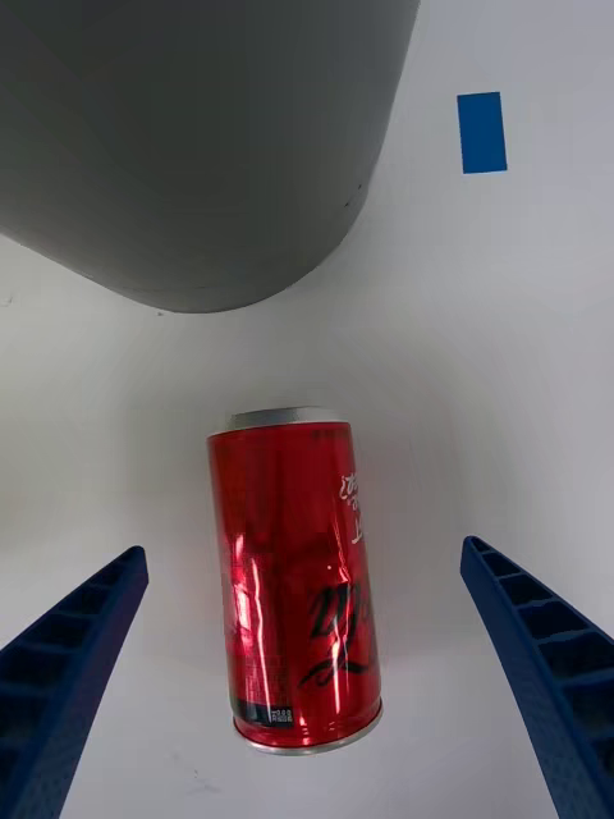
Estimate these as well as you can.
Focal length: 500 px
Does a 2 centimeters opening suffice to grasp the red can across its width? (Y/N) N
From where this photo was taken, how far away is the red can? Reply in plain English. The camera's distance to the red can comes out to 15.5 centimeters.
